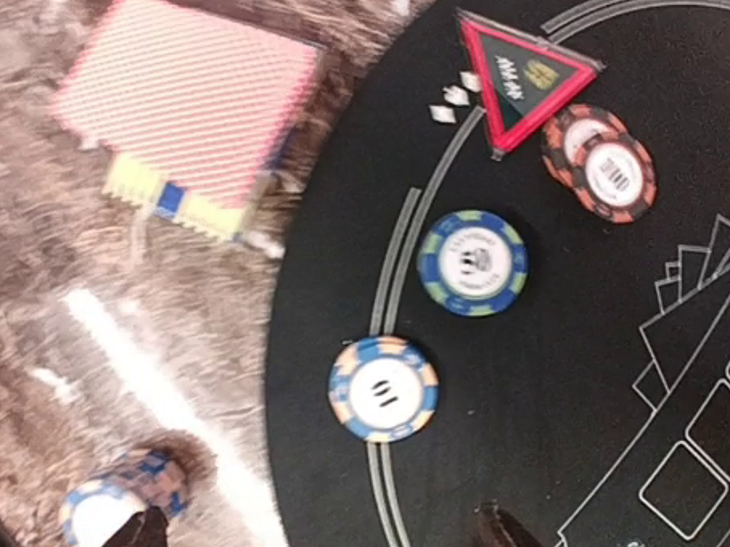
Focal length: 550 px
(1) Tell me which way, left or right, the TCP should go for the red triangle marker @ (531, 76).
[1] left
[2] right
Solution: [2] right
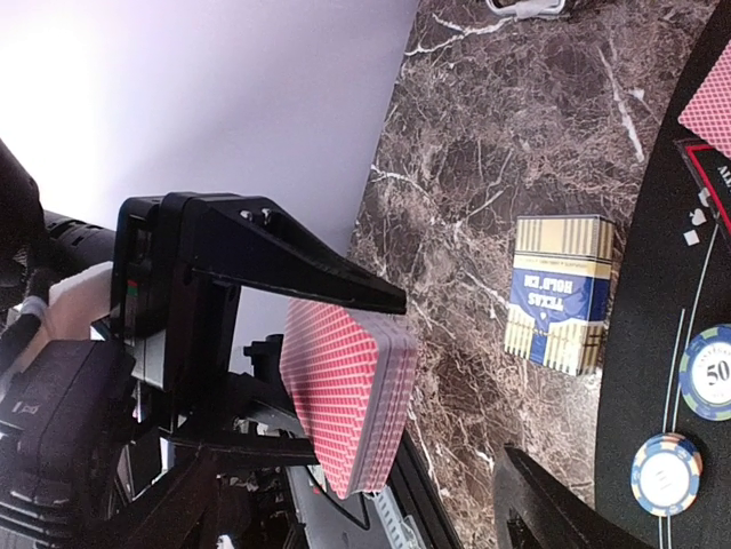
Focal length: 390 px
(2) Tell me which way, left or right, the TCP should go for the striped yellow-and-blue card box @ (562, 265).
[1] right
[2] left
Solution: [1] right
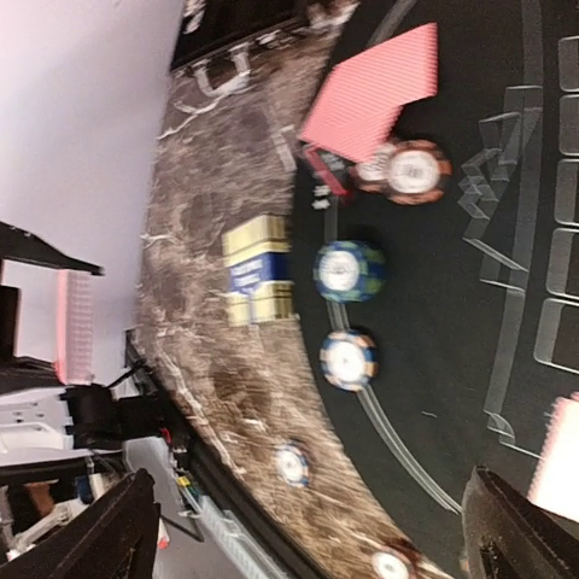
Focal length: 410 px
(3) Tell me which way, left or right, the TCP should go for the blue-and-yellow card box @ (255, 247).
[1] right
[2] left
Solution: [2] left
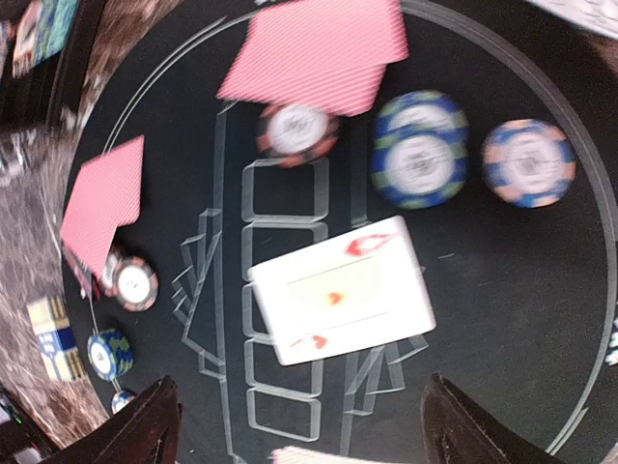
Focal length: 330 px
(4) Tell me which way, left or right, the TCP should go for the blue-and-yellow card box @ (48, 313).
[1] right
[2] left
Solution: [2] left
